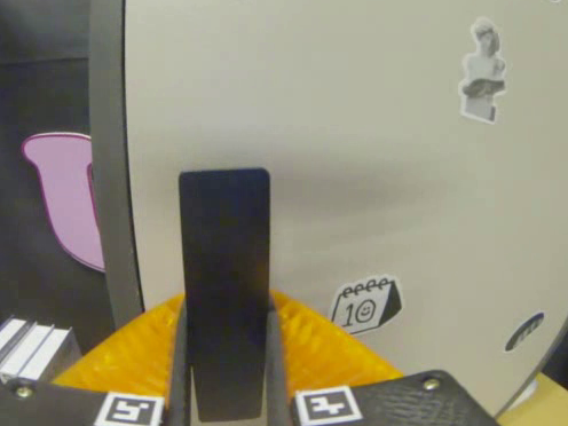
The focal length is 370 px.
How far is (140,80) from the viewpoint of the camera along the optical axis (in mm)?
128

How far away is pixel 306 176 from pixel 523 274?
18.5 cm

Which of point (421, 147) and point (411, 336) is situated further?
point (411, 336)

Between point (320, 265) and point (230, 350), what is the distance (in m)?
0.059

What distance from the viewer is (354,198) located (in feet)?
0.548

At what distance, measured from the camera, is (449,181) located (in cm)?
17.9

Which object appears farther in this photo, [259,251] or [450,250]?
[450,250]

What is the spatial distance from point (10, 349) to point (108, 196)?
45.3 centimetres

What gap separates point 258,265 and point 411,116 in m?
0.102

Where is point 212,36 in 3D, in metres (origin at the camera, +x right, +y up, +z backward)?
(-0.027, 0.080, -0.130)

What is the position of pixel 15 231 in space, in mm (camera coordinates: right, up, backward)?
(-456, -59, -532)

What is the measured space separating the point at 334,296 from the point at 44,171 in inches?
21.22

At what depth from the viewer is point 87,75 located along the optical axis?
486mm

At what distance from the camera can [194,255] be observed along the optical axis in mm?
136

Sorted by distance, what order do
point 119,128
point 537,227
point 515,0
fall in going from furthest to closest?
point 537,227 > point 515,0 > point 119,128

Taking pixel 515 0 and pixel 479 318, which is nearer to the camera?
pixel 515 0

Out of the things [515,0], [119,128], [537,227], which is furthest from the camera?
[537,227]

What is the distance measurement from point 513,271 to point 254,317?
0.179 m

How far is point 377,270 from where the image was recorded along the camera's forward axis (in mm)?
183

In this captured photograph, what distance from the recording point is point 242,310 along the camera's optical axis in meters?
0.146

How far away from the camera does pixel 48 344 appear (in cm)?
43.8

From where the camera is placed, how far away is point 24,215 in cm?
52.8

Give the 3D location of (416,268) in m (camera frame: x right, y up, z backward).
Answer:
(0.070, -0.036, -0.190)
